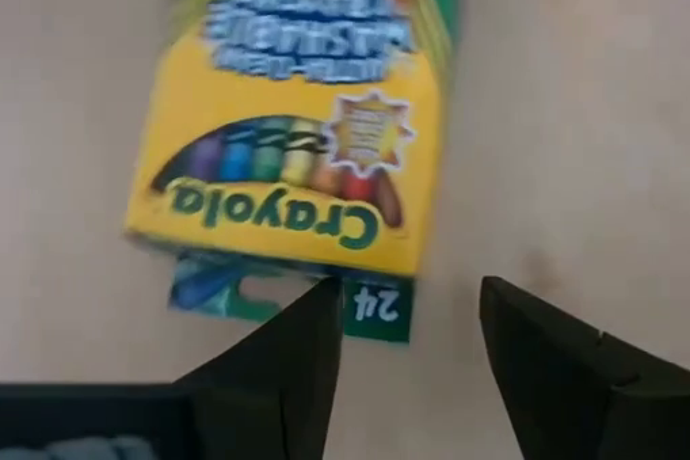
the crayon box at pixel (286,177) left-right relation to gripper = left
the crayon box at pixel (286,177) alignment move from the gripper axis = 1.2 in to the left and 1.1 in up
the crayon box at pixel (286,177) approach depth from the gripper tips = 0.3 in
